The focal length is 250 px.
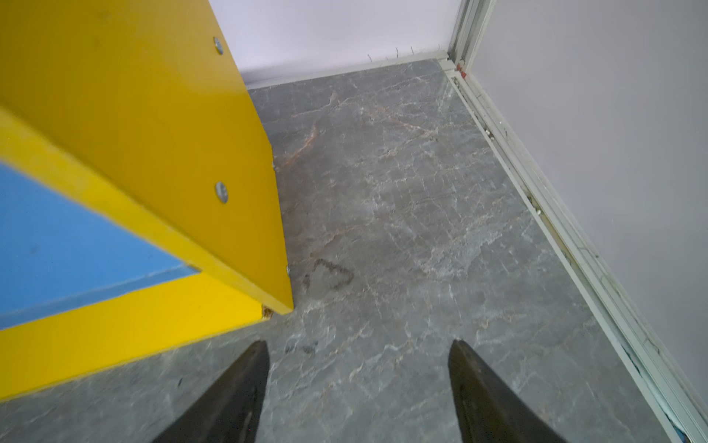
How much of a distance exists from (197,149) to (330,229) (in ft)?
0.554

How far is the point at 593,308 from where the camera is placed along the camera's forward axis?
235 millimetres

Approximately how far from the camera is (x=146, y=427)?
0.195 m

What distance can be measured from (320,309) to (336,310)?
0.57 inches

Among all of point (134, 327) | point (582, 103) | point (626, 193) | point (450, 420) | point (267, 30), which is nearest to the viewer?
point (450, 420)

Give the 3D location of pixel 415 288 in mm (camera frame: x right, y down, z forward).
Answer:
(58, 67, 243)

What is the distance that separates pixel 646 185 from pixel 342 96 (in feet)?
1.147

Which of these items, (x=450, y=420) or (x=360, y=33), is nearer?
(x=450, y=420)

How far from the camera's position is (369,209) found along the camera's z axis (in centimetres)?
28.3

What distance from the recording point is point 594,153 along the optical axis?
26.5 centimetres

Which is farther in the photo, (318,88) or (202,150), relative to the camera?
(318,88)

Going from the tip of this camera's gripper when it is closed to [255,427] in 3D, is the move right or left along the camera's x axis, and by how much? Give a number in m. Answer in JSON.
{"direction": "left", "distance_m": 0.035}

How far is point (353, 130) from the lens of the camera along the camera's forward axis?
339 millimetres

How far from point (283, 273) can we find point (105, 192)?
17.1cm

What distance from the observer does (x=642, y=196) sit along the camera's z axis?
9.16 inches

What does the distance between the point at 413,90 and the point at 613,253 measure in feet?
1.002

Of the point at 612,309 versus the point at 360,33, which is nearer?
the point at 612,309

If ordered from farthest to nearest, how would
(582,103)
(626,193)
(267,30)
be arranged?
1. (267,30)
2. (582,103)
3. (626,193)

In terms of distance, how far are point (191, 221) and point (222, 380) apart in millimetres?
55

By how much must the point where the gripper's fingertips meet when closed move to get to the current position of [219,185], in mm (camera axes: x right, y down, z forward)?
(-72, -66, 35)

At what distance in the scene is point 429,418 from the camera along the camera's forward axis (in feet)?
0.648

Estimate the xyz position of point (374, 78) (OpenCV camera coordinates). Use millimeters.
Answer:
(29, -200, 389)

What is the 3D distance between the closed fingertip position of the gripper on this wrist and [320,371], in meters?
0.142

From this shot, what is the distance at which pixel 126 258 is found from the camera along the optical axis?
10.8 centimetres

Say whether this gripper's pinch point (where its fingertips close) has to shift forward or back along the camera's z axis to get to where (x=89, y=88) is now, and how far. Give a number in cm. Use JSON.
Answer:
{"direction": "back", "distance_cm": 3.0}

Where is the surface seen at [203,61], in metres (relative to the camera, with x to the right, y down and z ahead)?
(-0.091, -0.086, 0.148)

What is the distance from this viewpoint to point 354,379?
21.0 centimetres
